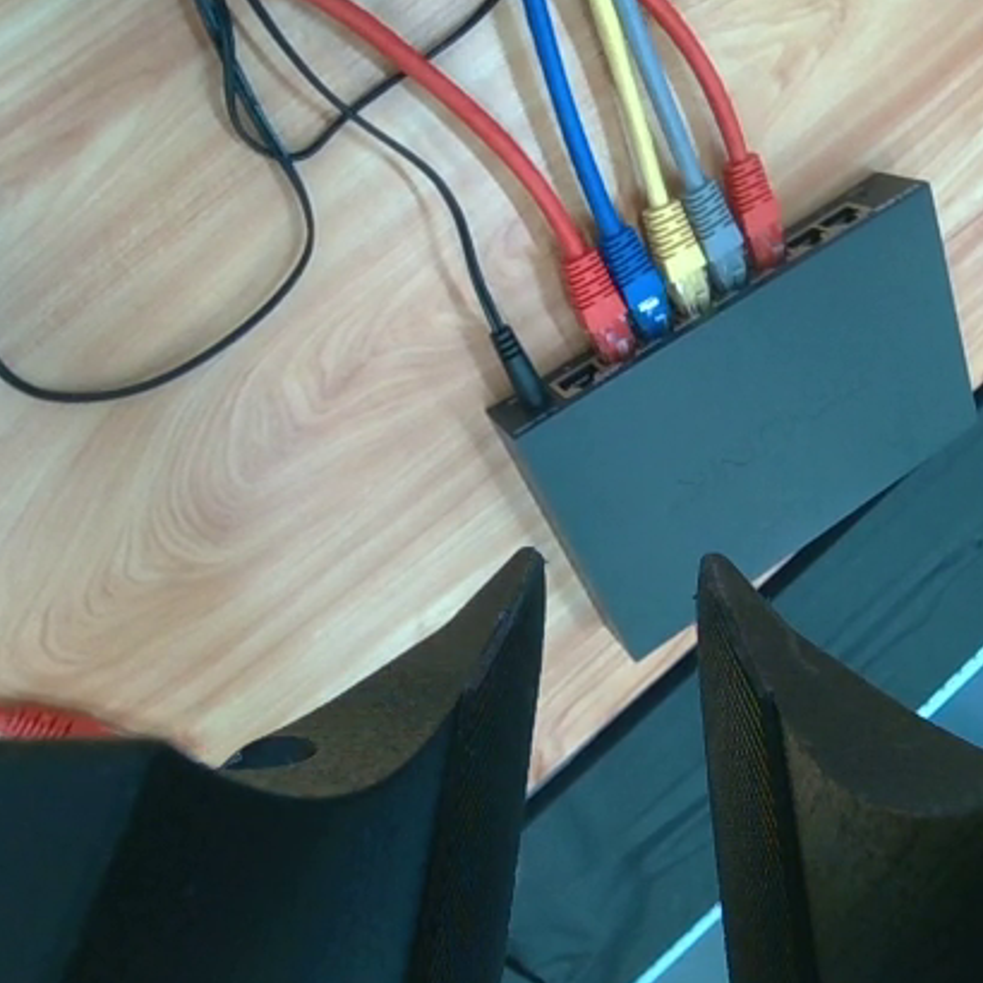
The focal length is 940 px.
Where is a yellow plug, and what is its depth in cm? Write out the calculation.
Pixel: (670, 236)
Endpoints: (657, 207), (701, 313)
Size in the image = sqrt((701 - 657)**2 + (313 - 207)**2) = 115 px
True size ~ 3.5 cm
Distance from the camera = focal length * true size / size in the image = 940 * 3.5 / 115 = 28.6 cm
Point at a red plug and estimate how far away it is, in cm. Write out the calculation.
Pixel: (749, 193)
Endpoints: (737, 161), (778, 263)
Size in the image = sqrt((778 - 737)**2 + (263 - 161)**2) = 110 px
True size ~ 3.4 cm
Distance from the camera = focal length * true size / size in the image = 940 * 3.4 / 110 = 29.1 cm
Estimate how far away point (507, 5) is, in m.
0.247
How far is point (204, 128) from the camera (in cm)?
22.7
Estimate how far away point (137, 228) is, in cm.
22.8
